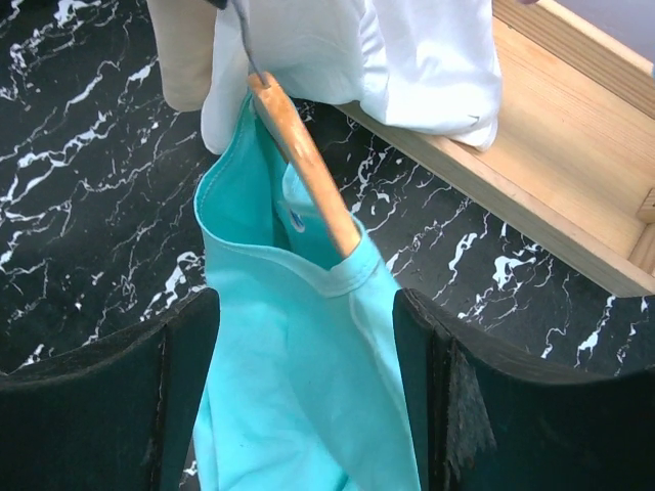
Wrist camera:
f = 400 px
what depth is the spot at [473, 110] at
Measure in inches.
16.4 inches.
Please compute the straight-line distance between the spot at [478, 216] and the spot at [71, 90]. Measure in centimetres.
49.9 centimetres.
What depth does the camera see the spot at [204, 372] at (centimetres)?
13.2 centimetres.
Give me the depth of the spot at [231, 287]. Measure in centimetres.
39.0 centimetres.
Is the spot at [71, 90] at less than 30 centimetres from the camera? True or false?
False.
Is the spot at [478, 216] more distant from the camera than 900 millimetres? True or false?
False.
